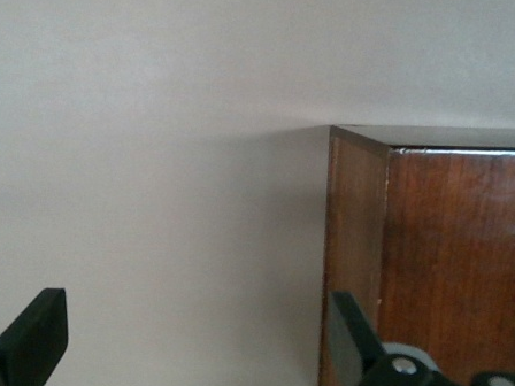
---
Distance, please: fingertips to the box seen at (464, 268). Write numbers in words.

twenty-four centimetres

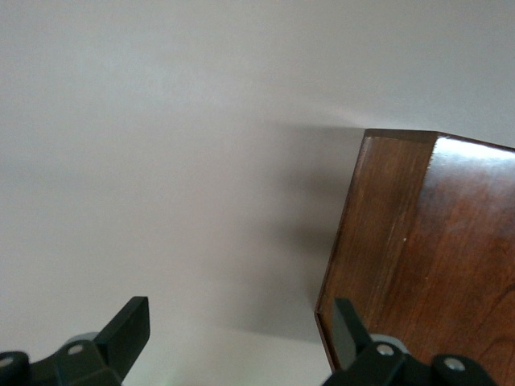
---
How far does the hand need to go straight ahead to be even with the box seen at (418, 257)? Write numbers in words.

seventeen centimetres

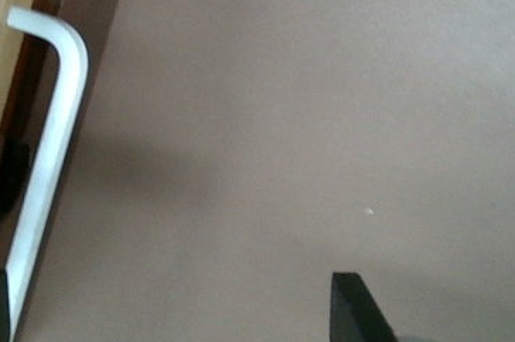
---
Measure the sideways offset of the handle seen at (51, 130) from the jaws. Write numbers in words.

five centimetres to the left

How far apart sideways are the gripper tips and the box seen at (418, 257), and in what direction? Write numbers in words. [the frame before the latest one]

eighteen centimetres to the right

